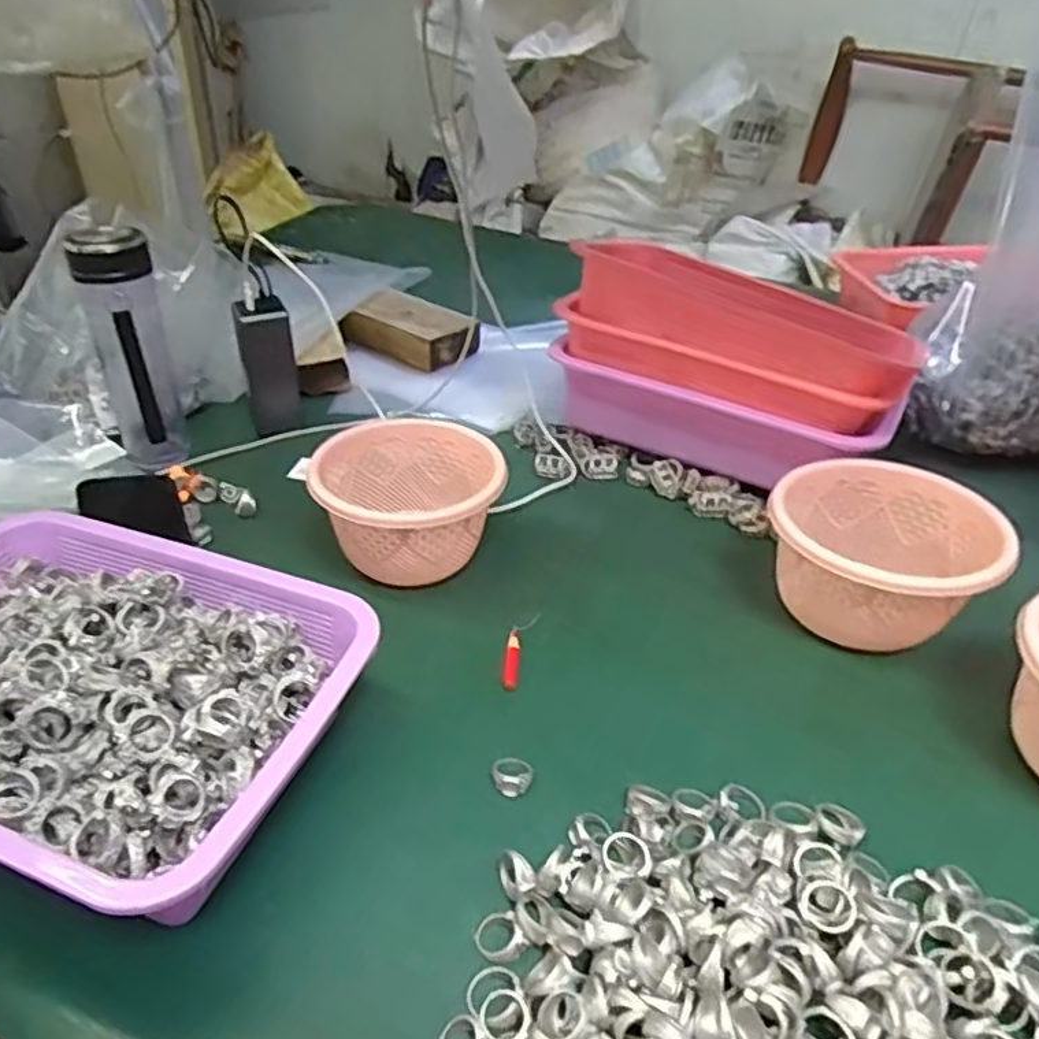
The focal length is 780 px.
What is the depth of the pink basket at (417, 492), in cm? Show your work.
Edge pixels: (304, 482), (507, 482)
True size: about 16.3 cm
Apparent size = 507 - 304 = 203 px
Depth = focal length * true size / apparent size = 780 * 16.3 / 203 = 62.6 cm
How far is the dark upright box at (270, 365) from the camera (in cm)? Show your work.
Edge pixels: (258, 296), (282, 432)
True size: about 14.0 cm
Apparent size = sqrt((282 - 258)^2 + (432 - 296)^2) = 138 px
Depth = focal length * true size / apparent size = 780 * 14.0 / 138 = 79.1 cm
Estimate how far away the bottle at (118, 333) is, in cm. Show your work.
Edge pixels: (99, 225), (162, 470)
True size: about 23.0 cm
Apparent size = sqrt((162 - 99)^2 + (470 - 225)^2) = 253 px
Depth = focal length * true size / apparent size = 780 * 23.0 / 253 = 70.9 cm
